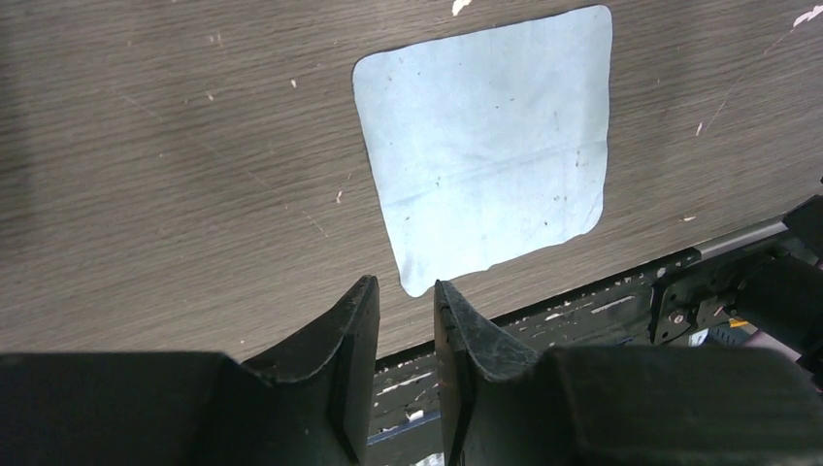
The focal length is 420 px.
the pale blue wipe at (481, 102) lateral displacement relative to the gripper (cm; use signs: + is right) ... 3.8
approach-axis distance from the jaw tips to the pale blue wipe at (481, 102) (cm) ... 10.6
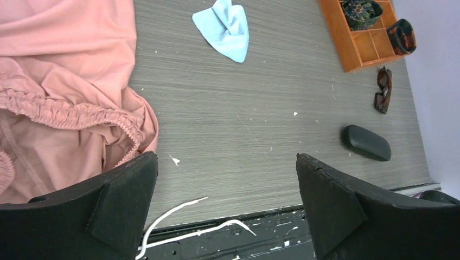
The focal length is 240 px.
the cloth at (221, 21) lateral displacement relative to the gripper (cm; use signs: + is right) ... -1.5
approach-axis distance from the jaw tips to the cloth at (221, 21) (cm) ... 38.5
